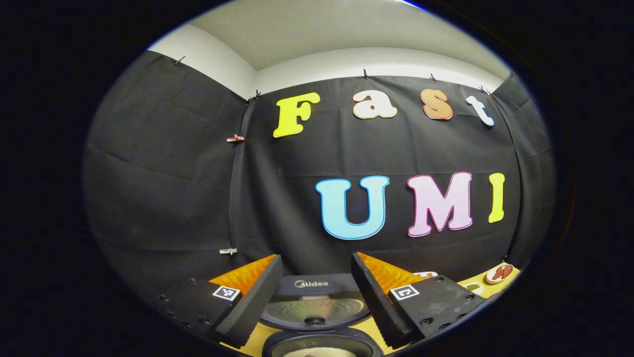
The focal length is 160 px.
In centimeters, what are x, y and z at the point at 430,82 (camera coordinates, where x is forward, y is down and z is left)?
(61.7, -72.7, -71.8)

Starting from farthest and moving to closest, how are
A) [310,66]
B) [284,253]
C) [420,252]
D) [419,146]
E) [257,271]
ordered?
1. [310,66]
2. [284,253]
3. [419,146]
4. [420,252]
5. [257,271]

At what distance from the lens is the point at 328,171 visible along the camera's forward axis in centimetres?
72.6

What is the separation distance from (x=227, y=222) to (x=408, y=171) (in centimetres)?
96.5

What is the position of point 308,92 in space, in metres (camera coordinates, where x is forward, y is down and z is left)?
(0.886, -0.665, 0.063)

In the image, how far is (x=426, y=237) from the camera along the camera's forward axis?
515 millimetres

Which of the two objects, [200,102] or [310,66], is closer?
[200,102]

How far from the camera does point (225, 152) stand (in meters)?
0.831

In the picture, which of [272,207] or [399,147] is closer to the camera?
[399,147]

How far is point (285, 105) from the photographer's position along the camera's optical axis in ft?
3.017

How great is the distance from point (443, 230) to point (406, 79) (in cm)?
98.3

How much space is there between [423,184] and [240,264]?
1.034 meters

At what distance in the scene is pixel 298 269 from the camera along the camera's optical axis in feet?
2.156

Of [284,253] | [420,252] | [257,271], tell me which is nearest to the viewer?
[257,271]

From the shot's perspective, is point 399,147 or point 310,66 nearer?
point 399,147

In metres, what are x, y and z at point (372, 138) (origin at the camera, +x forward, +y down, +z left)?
(0.687, -0.230, -0.252)

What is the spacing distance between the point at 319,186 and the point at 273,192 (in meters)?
0.255

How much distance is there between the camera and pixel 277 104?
3.107 feet

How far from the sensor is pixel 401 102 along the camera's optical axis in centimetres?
66.5

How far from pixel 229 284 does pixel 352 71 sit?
1.264m

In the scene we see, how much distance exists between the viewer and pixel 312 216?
70.2 centimetres

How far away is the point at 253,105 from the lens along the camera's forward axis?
103.5cm

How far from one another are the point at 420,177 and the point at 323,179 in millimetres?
439
